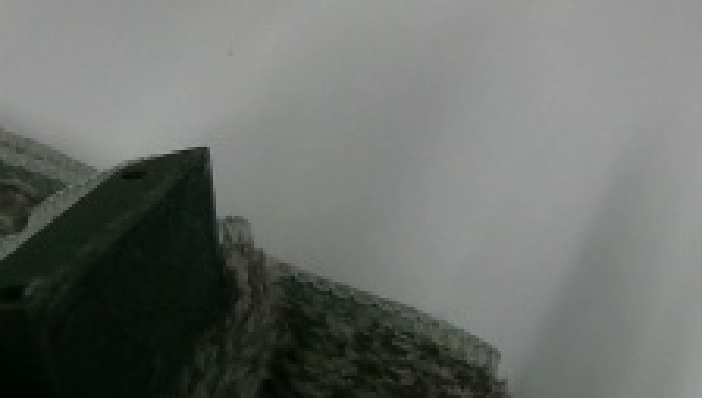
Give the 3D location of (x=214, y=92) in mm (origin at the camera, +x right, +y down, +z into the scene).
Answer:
(-33, -27, 176)

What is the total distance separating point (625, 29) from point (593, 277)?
69 millimetres

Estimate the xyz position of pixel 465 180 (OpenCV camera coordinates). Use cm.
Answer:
(2.8, -0.5, 16.4)

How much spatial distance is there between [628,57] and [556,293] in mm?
67

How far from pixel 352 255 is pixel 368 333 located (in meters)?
0.037

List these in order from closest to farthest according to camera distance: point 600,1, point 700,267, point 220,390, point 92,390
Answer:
point 92,390 < point 220,390 < point 700,267 < point 600,1

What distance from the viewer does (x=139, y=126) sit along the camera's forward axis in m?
0.175

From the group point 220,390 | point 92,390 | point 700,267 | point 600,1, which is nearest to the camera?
point 92,390

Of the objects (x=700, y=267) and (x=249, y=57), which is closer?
(x=700, y=267)

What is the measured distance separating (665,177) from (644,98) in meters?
0.022

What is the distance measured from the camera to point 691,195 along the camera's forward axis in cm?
15.9

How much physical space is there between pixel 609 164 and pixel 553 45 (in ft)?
0.118

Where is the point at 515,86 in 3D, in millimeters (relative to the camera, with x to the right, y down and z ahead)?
(43, -29, 171)

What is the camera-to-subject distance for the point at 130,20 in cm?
18.4

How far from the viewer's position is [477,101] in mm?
170

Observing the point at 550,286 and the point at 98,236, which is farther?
the point at 550,286

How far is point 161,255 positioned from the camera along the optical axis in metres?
0.084

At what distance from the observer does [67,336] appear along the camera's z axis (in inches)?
2.64

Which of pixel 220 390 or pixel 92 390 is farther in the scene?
pixel 220 390

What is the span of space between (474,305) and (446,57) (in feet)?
0.210

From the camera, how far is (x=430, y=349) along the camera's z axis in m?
0.127

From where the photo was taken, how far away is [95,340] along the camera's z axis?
0.071 meters

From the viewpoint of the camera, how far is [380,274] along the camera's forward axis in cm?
15.9
